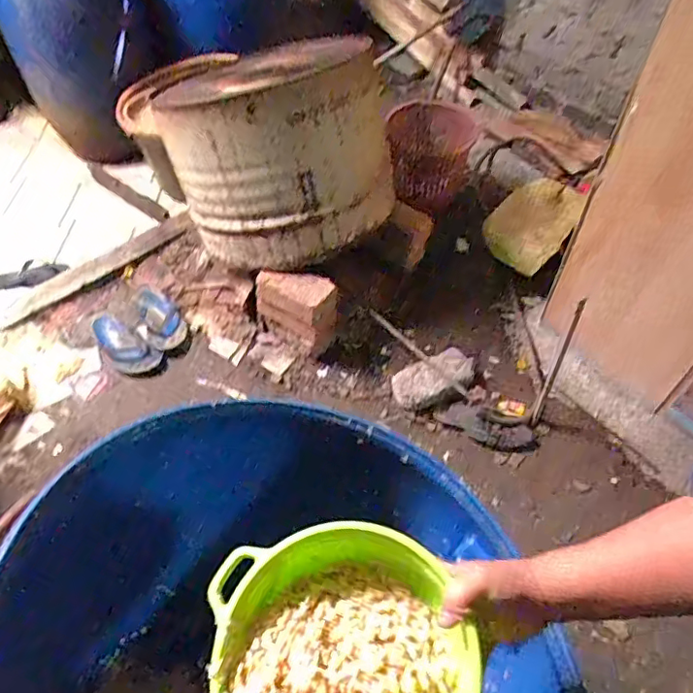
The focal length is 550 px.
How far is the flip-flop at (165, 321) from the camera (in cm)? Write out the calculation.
Opposite edges: (141, 287), (177, 353)
Actual size ≈ 22.4 cm
Apparent size = √((177 - 141)² + (353 - 287)²) = 75 px
Distance = focal length × actual size / apparent size = 550 × 22.4 / 75 = 164.3 cm
